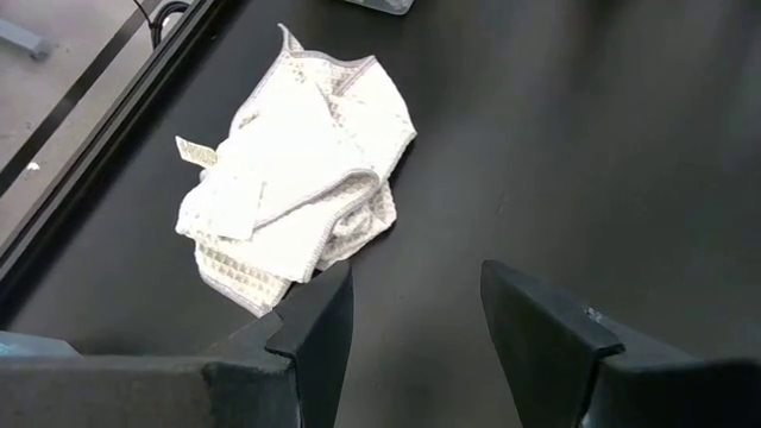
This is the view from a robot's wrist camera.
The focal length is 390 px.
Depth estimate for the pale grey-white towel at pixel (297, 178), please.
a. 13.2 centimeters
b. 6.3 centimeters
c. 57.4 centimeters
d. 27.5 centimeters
d
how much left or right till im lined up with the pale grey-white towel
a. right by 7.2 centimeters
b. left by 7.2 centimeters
b
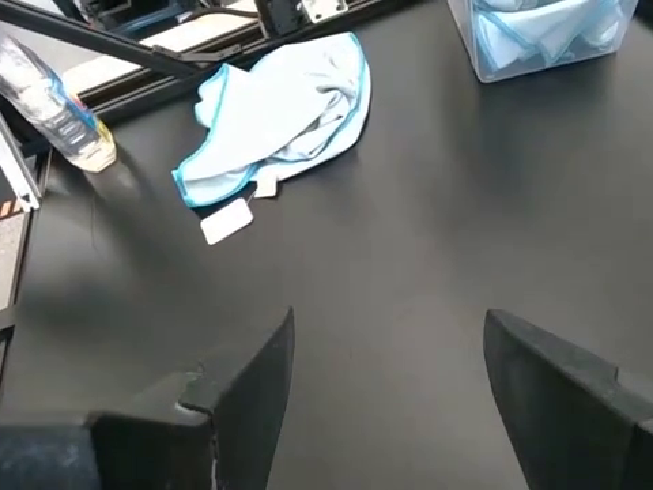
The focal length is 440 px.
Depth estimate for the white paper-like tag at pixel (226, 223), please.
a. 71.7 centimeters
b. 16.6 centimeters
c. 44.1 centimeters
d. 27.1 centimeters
c
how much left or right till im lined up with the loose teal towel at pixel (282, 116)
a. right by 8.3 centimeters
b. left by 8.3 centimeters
b
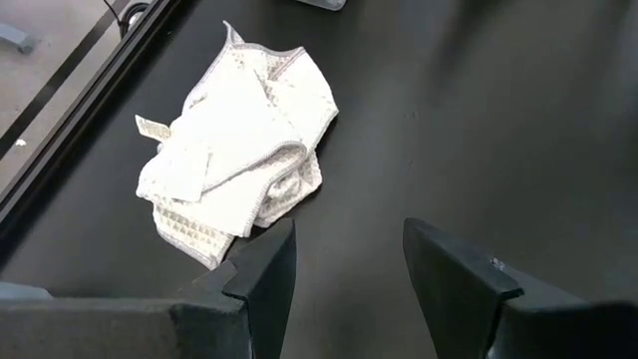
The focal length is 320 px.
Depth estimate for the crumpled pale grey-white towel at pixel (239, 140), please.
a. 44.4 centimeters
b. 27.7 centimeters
b
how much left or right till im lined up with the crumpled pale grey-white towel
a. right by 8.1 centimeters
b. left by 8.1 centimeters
b
